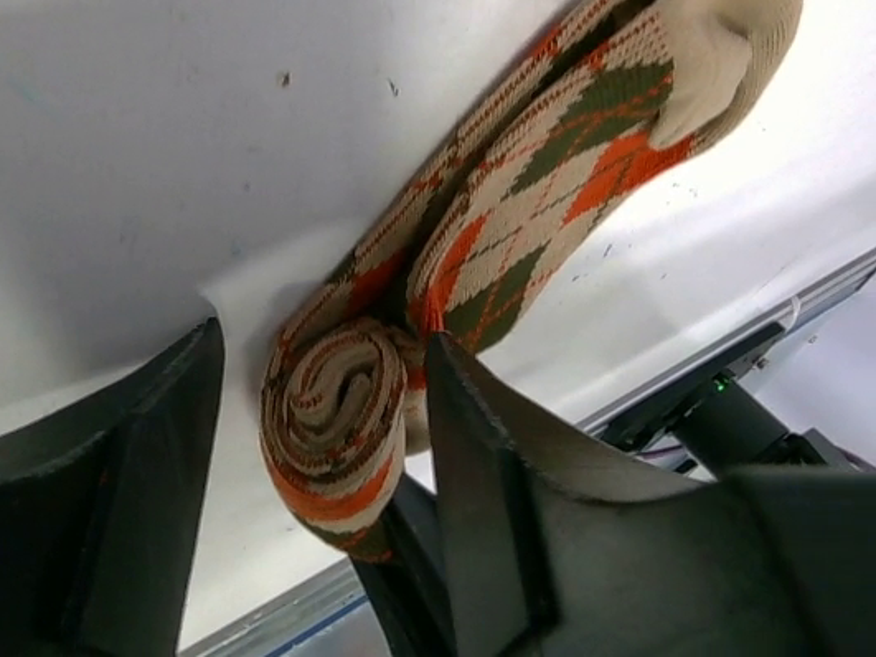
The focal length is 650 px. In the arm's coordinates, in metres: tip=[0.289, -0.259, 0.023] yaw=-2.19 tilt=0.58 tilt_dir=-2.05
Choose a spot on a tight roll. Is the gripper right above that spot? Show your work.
Tight roll: pixel (339, 426)
Spot straight below the gripper: (294, 301)
Gap right in the image: about -0.004 m
Gap up in the image: about -0.017 m
Image right, in the arm's axes = (cos(yaw), sin(yaw)) = (cos(-2.19), sin(-2.19)) = (-0.580, -0.814)
Image up, in the arm's axes = (-sin(yaw), cos(yaw)) = (0.814, -0.580)
Move = gap right * image right + gap up * image up = -0.004 * (-0.580, -0.814) + (-0.017) * (0.814, -0.580) = (-0.012, 0.013) m
Goal = tip + move = (0.289, -0.259) + (-0.012, 0.013) = (0.277, -0.246) m
Length of the move = sqrt((-0.012)^2 + 0.013^2) = 0.018 m
Lined up (within 0.02 m)? 0.018 < 0.02, so yes
